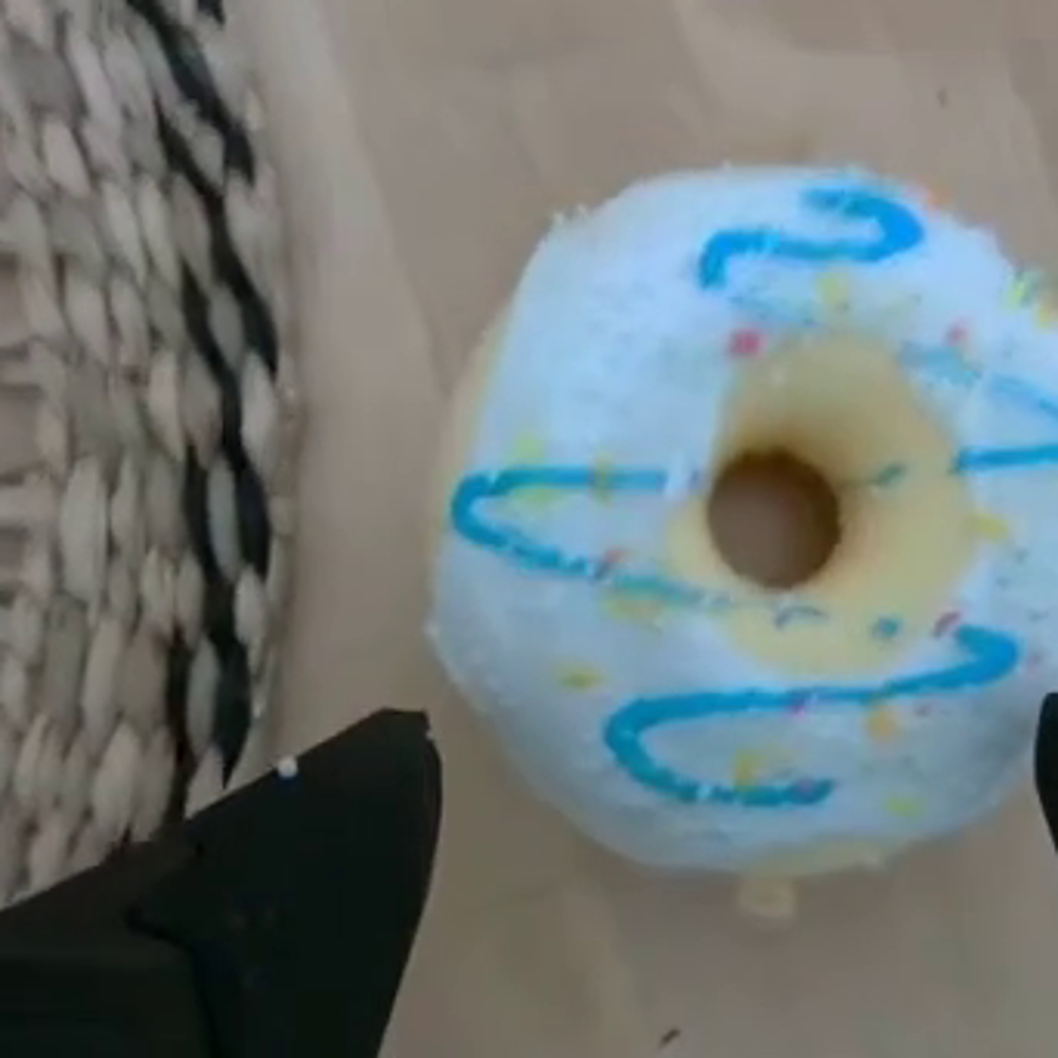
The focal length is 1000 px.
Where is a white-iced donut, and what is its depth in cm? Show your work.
Position in the image: (762, 728)
Edges: (771, 874), (791, 169)
Size in the image = sqrt((791 - 771)^2 + (874 - 169)^2) = 705 px
True size ≈ 7.4 cm
Distance = focal length * true size / size in the image = 1000 * 7.4 / 705 = 10.5 cm
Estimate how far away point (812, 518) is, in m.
0.13
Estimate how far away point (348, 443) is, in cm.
12.5
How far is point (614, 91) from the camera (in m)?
0.13
